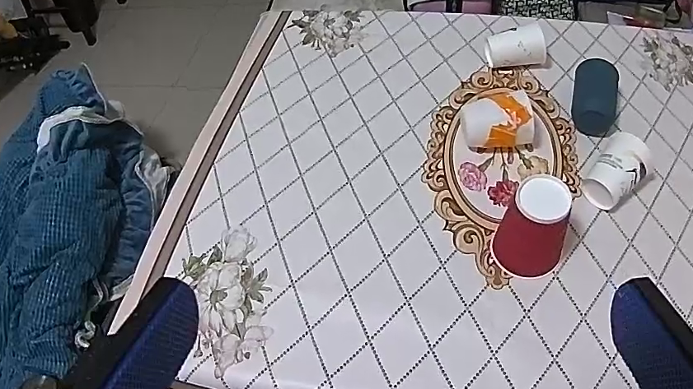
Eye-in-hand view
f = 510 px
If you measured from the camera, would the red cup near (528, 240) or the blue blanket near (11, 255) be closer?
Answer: the red cup
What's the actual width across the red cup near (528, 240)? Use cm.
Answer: 7.0 centimeters
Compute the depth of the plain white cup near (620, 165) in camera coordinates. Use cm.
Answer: 61.0 centimeters
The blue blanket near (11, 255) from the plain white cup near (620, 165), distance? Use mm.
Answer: 1203 millimeters
